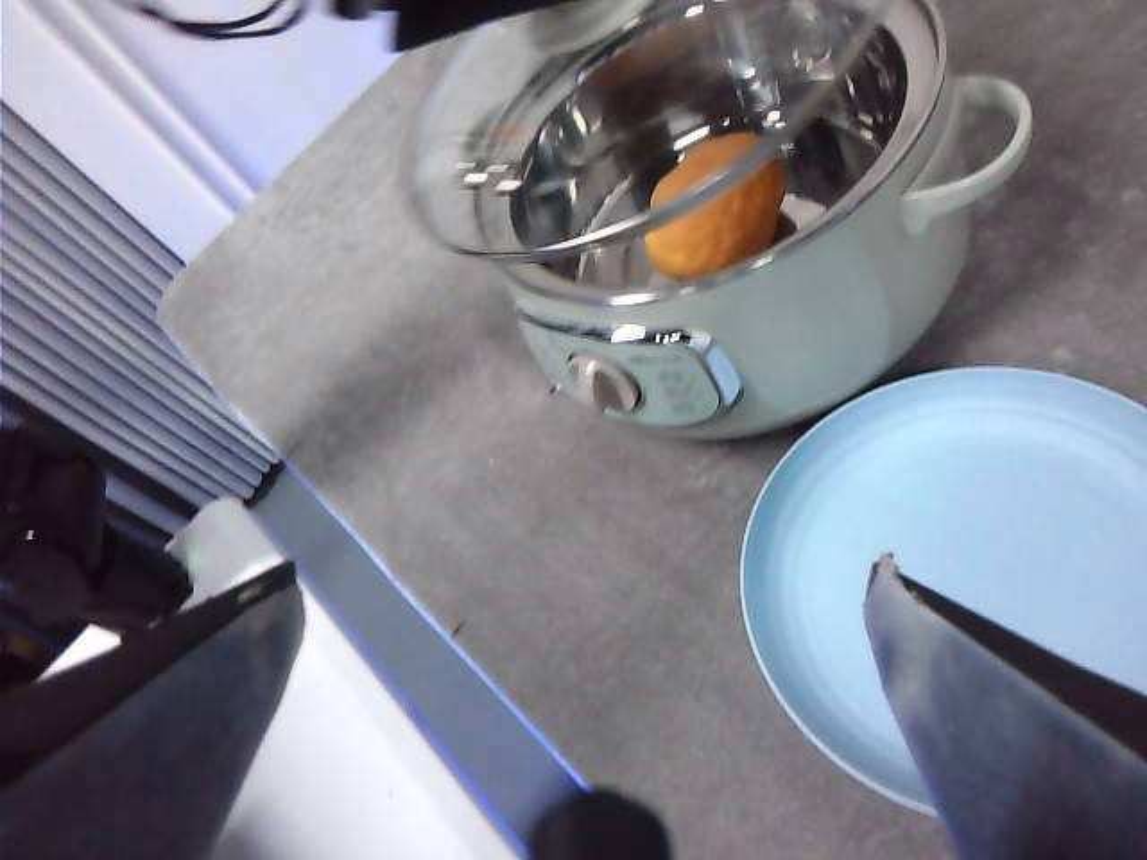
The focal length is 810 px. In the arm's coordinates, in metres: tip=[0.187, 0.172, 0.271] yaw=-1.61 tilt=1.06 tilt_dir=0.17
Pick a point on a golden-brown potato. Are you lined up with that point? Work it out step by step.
Golden-brown potato: at (712, 205)
Spot straight below the gripper: below the picture
Error right in the picture ≈ 0.014 m
Error up in the picture ≈ 0.271 m
Picture right, in the arm's axes = (cos(yaw), sin(yaw)) = (cos(-1.61), sin(-1.61)) = (-0.039, -0.999)
Picture up, in the arm's axes = (-sin(yaw), cos(yaw)) = (0.999, -0.039)
Move = error right * picture right + error up * picture up = 0.014 * (-0.039, -0.999) + 0.271 * (0.999, -0.039) = (0.270, -0.025) m
Goal = tip + move = (0.187, 0.172) + (0.270, -0.025) = (0.457, 0.147) m
Length of the move = sqrt(0.270^2 + (-0.025)^2) = 0.271 m
Lined up (within 0.02 m)? 0.271 >= 0.02, so no
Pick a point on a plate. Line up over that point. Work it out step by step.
Plate: at (975, 538)
Spot straight below the gripper: below the picture
Error right in the picture ≈ 0.096 m
Error up in the picture ≈ 0.123 m
Picture right, in the arm's axes = (cos(yaw), sin(yaw)) = (cos(-1.61), sin(-1.61)) = (-0.039, -0.999)
Picture up, in the arm's axes = (-sin(yaw), cos(yaw)) = (0.999, -0.039)
Move = error right * picture right + error up * picture up = 0.096 * (-0.039, -0.999) + 0.123 * (0.999, -0.039) = (0.119, -0.101) m
Goal = tip + move = (0.187, 0.172) + (0.119, -0.101) = (0.306, 0.071) m
Length of the move = sqrt(0.119^2 + (-0.101)^2) = 0.156 m
Lined up already (within 0.02 m)? 0.156 >= 0.02, so no
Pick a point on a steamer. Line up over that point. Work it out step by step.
Steamer: at (787, 305)
Spot straight below the gripper: below the picture
Error right in the picture ≈ 0.039 m
Error up in the picture ≈ 0.194 m
Picture right, in the arm's axes = (cos(yaw), sin(yaw)) = (cos(-1.61), sin(-1.61)) = (-0.039, -0.999)
Picture up, in the arm's axes = (-sin(yaw), cos(yaw)) = (0.999, -0.039)
Move = error right * picture right + error up * picture up = 0.039 * (-0.039, -0.999) + 0.194 * (0.999, -0.039) = (0.192, -0.047) m
Goal = tip + move = (0.187, 0.172) + (0.192, -0.047) = (0.379, 0.125) m
Length of the move = sqrt(0.192^2 + (-0.047)^2) = 0.198 m
Lined up already (within 0.02 m)? 0.198 >= 0.02, so no
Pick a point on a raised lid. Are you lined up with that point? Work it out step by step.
Raised lid: at (540, 106)
Spot straight below the gripper: below the picture
Error right in the picture ≈ -0.074 m
Error up in the picture ≈ 0.374 m
Picture right, in the arm's axes = (cos(yaw), sin(yaw)) = (cos(-1.61), sin(-1.61)) = (-0.039, -0.999)
Picture up, in the arm's axes = (-sin(yaw), cos(yaw)) = (0.999, -0.039)
Move = error right * picture right + error up * picture up = -0.074 * (-0.039, -0.999) + 0.374 * (0.999, -0.039) = (0.377, 0.059) m
Goal = tip + move = (0.187, 0.172) + (0.377, 0.059) = (0.564, 0.231) m
Length of the move = sqrt(0.377^2 + 0.059^2) = 0.382 m
Lined up (within 0.02 m)? 0.382 >= 0.02, so no
